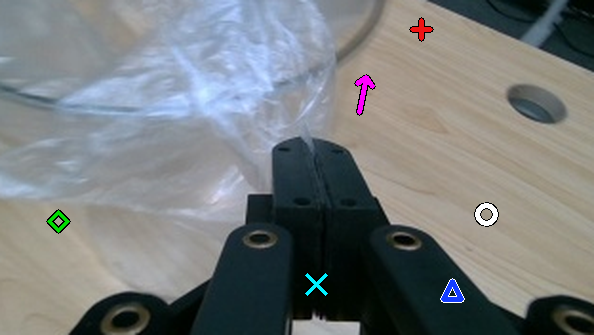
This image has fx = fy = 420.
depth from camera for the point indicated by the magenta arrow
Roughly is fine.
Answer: 366 mm
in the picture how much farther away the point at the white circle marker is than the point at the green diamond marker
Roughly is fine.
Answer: 39 mm
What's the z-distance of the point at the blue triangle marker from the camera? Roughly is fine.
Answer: 59 mm
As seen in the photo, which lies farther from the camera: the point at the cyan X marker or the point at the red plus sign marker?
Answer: the point at the red plus sign marker
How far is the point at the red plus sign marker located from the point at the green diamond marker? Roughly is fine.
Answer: 368 mm
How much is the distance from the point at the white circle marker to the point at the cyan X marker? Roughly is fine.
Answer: 242 mm
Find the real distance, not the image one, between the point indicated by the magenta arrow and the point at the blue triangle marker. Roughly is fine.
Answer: 324 mm
